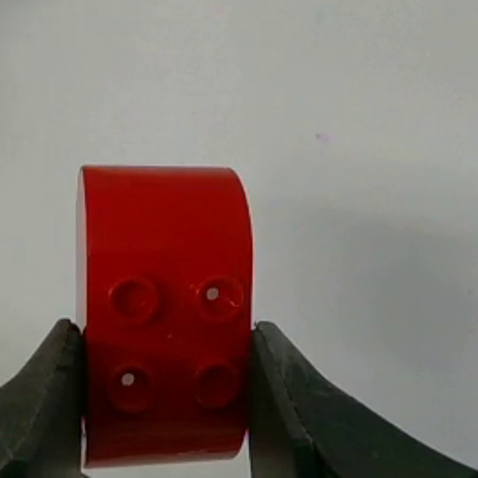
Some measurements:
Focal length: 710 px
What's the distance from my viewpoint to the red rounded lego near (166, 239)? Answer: 13.3 cm
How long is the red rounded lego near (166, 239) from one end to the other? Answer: 5.8 cm
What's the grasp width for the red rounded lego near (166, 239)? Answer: 3.2 cm
